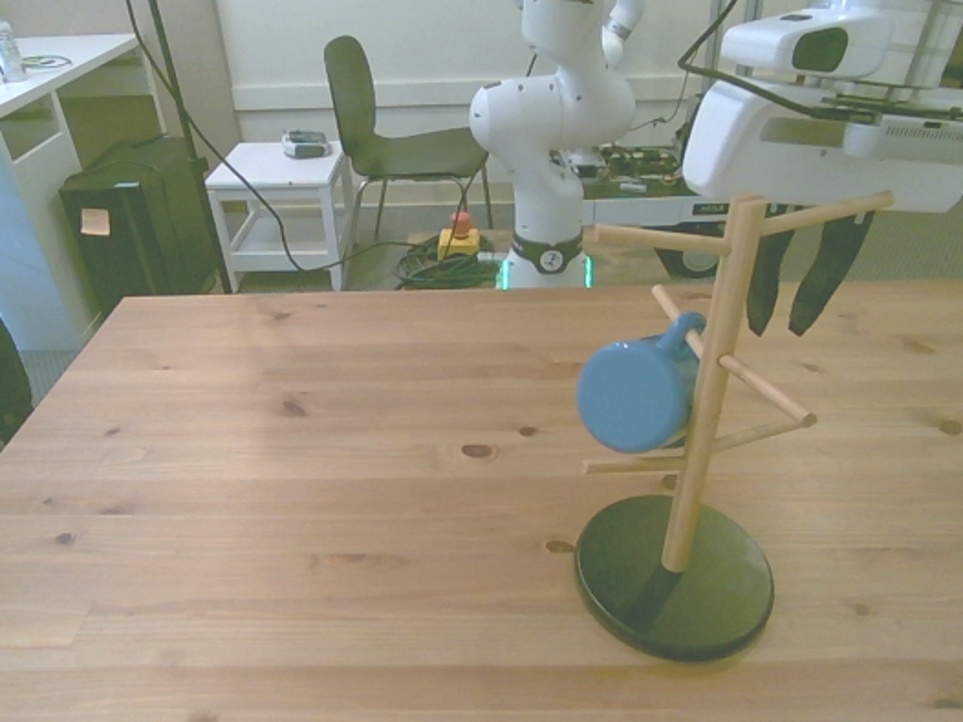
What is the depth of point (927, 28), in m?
0.41
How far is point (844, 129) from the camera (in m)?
0.46
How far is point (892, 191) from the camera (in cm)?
47.9
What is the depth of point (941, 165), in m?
0.48
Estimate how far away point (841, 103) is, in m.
0.44
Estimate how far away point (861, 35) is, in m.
0.41
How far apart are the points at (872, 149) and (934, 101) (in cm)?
4.6
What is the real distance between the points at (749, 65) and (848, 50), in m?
0.05
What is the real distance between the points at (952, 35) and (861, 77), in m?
0.05
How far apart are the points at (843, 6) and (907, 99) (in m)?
0.07
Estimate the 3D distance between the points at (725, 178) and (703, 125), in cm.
3.7
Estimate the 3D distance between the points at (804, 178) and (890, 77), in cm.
7.1
